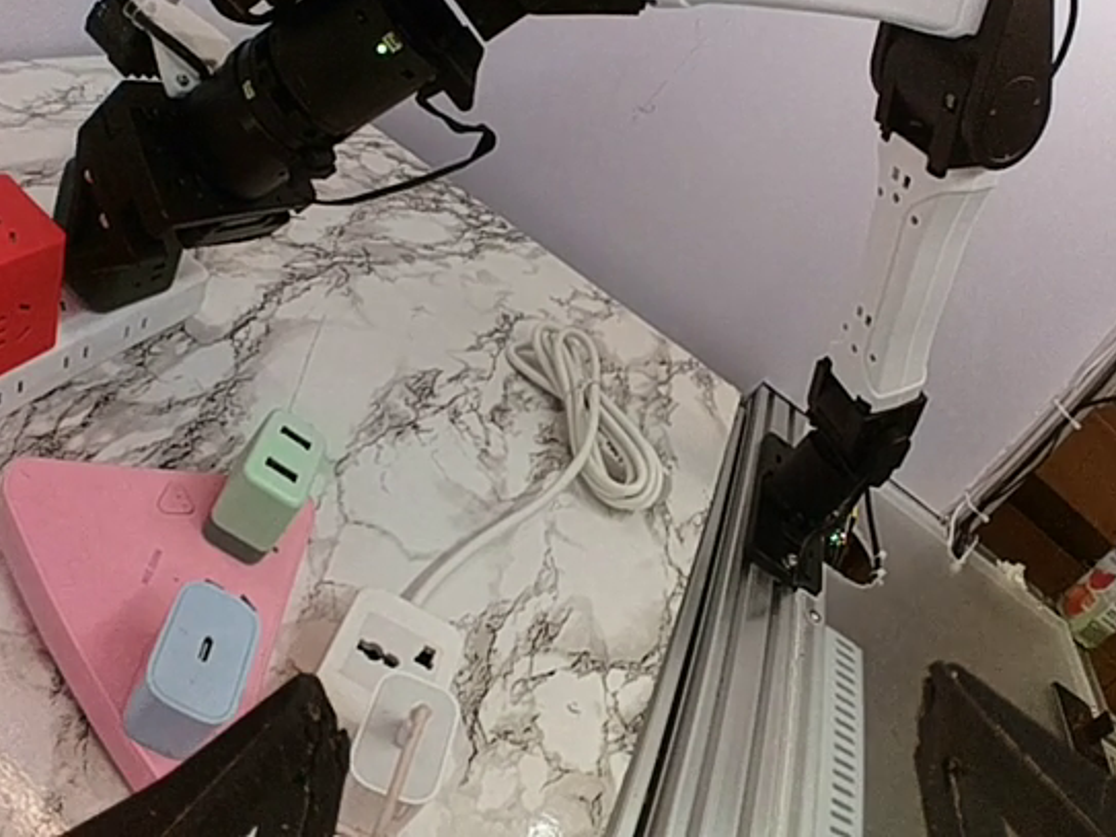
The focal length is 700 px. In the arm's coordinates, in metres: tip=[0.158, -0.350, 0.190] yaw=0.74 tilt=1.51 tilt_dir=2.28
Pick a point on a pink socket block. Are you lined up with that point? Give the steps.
Pink socket block: at (103, 543)
Going straight down, the gripper lands: below the picture
Gap right in the picture ≈ -0.123 m
Gap up in the picture ≈ 0.077 m
Picture right, in the arm's axes = (cos(yaw), sin(yaw)) = (cos(0.74), sin(0.74)) = (0.738, 0.674)
Picture up, in the arm's axes = (-sin(yaw), cos(yaw)) = (-0.674, 0.738)
Move = gap right * picture right + gap up * picture up = -0.123 * (0.738, 0.674) + 0.077 * (-0.674, 0.738) = (-0.143, -0.026) m
Goal = tip + move = (0.158, -0.350) + (-0.143, -0.026) = (0.015, -0.376) m
Distance to move = sqrt((-0.143)^2 + (-0.026)^2) = 0.145 m
Lined up (within 0.02 m)? 0.145 >= 0.02, so no
